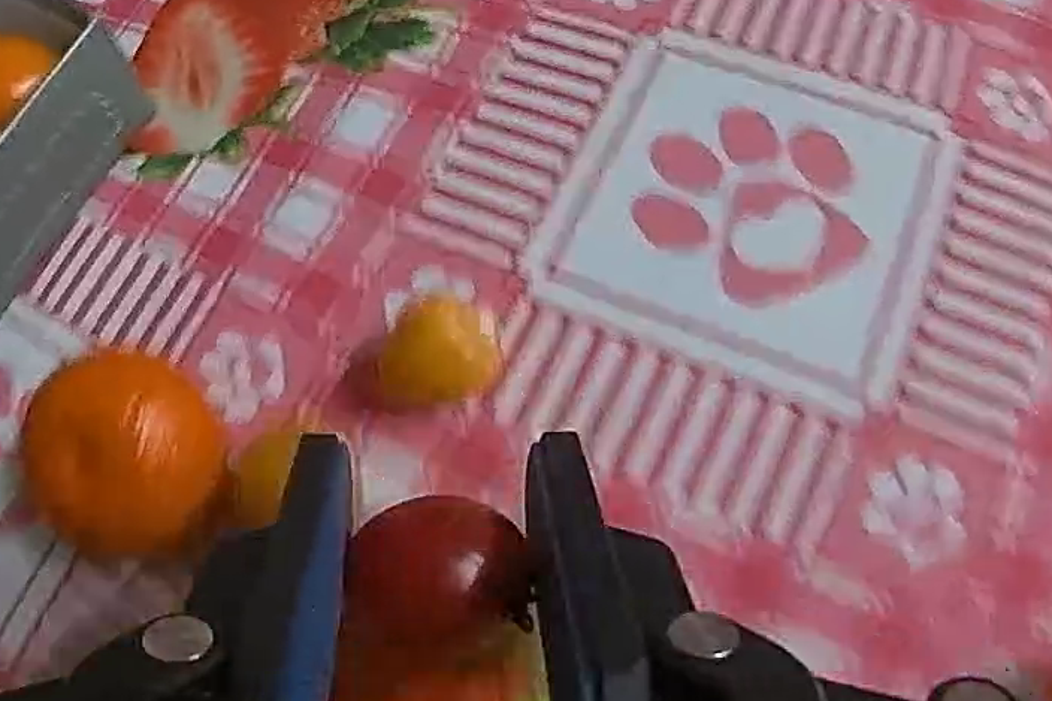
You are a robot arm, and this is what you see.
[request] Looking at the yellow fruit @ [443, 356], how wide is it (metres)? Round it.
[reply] About 0.02 m.
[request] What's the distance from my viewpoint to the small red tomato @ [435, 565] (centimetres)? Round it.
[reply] 11 cm or so.
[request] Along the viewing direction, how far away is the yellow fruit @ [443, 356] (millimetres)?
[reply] Its depth is about 160 mm.
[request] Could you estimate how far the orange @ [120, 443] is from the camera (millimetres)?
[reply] I'd say 147 mm.
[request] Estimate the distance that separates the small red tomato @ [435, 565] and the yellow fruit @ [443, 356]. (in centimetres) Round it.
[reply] It comes to 5 cm.
